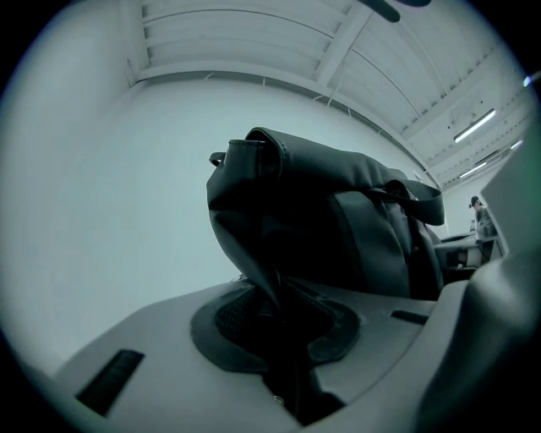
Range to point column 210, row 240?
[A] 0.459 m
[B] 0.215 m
A
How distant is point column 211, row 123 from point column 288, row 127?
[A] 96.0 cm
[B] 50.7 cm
B
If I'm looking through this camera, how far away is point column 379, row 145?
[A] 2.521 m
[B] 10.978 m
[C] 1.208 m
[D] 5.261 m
C
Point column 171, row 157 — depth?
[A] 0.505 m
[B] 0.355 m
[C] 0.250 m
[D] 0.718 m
A
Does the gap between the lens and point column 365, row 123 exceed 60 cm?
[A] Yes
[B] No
A
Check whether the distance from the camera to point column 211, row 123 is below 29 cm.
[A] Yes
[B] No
B
